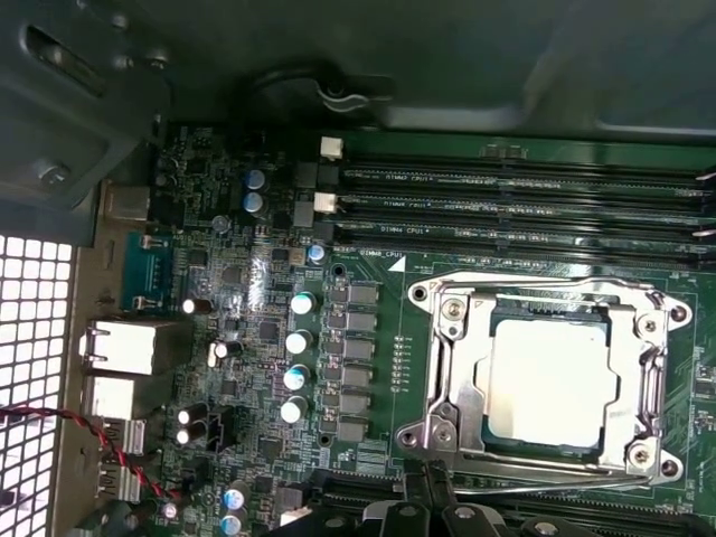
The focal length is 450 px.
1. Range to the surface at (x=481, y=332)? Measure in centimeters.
The depth is 16 centimeters.
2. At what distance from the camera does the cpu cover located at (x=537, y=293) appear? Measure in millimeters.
Looks like 164 millimeters.
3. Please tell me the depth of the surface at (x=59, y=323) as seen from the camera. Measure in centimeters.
It's 15 centimeters away.
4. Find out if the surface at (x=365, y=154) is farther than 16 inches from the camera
no
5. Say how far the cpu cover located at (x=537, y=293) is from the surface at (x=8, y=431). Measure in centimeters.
18 centimeters or so.
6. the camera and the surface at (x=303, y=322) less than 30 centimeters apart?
yes
